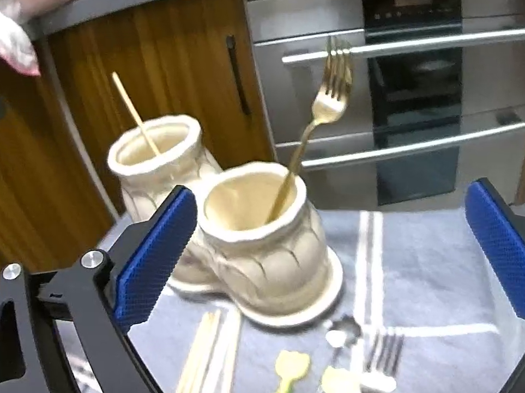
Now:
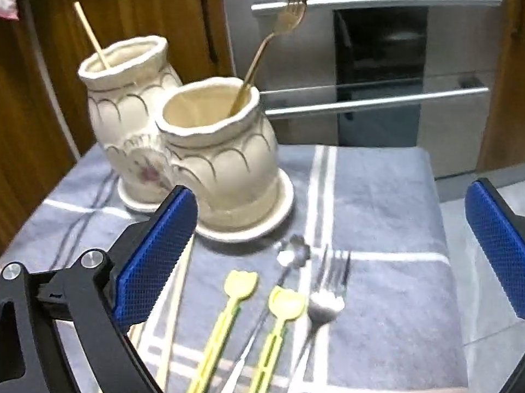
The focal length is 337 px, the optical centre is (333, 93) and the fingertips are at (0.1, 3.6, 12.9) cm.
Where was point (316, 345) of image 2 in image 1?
out of view
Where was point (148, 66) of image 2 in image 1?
[183, 159]
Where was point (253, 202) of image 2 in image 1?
[303, 288]
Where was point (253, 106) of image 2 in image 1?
[301, 205]
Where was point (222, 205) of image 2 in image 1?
[272, 294]
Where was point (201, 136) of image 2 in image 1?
[250, 241]
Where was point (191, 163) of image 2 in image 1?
[239, 263]
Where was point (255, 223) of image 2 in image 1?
[305, 306]
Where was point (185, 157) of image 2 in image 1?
[232, 257]
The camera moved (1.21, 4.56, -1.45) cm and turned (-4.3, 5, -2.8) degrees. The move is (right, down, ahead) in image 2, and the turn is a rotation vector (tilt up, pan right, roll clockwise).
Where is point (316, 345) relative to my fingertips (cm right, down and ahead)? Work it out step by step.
In image 1: out of view, so can't triangulate
Estimated depth ~ 17.6 cm
Right of the camera ~ -1.1 cm
Down from the camera ~ 16.6 cm
Offset = (right, down, depth) - fingertips = (-1.1, 16.6, 17.6) - (0.1, 3.6, 12.9) = (-1.2, 13.0, 4.7) cm
Would closing now pinch that exact spot? no
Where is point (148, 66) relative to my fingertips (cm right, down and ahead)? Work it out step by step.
In image 1: (183, 159)
Lens distortion: too large to triangulate
Estimated depth ~ 22.8 cm
Right of the camera ~ -14.0 cm
Down from the camera ~ -2.1 cm
Offset = (right, down, depth) - fingertips = (-14.0, -2.1, 22.8) - (0.1, 3.6, 12.9) = (-14.1, -5.7, 9.9) cm
Would closing now pinch that exact spot? no
